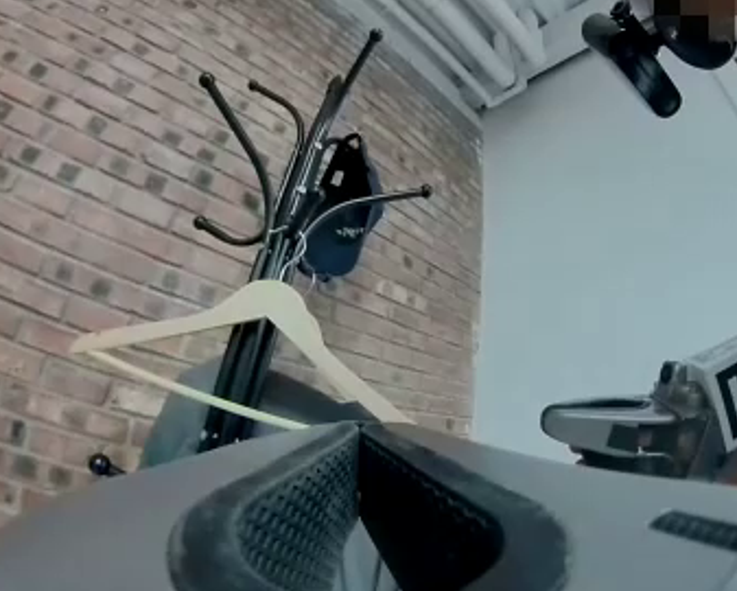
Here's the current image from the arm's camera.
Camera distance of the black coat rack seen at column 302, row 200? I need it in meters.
0.460 m.
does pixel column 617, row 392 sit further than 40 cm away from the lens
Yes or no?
Yes.
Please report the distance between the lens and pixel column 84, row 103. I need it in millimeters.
485 mm.
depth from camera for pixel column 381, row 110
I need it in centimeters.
107.2 cm.
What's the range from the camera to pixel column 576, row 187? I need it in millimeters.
1112 mm.
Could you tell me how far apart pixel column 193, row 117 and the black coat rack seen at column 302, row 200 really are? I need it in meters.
0.454 m.
